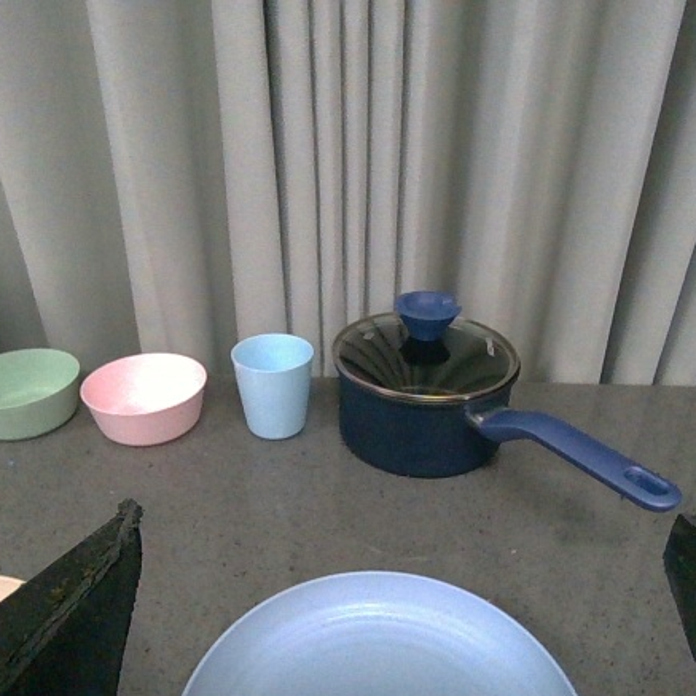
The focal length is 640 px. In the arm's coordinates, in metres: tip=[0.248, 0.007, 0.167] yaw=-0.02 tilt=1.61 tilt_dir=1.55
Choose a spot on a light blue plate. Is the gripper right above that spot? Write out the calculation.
Light blue plate: pixel (387, 679)
Spot straight below the gripper: below the image
Offset right in the image ≈ 0.011 m
Offset up in the image ≈ 0.173 m
Image right, in the arm's axes = (cos(yaw), sin(yaw)) = (cos(-0.02), sin(-0.02)) = (1.000, -0.020)
Image up, in the arm's axes = (-sin(yaw), cos(yaw)) = (0.020, 1.000)
Move = offset right · image right + offset up · image up = 0.011 · (1.000, -0.020) + 0.173 · (0.020, 1.000) = (0.014, 0.173) m
New position = tip + move = (0.248, 0.007) + (0.014, 0.173) = (0.262, 0.180) m
Distance to move = √(0.014² + 0.173²) = 0.174 m
Lined up (within 0.02 m)? 0.174 ≥ 0.02, so no
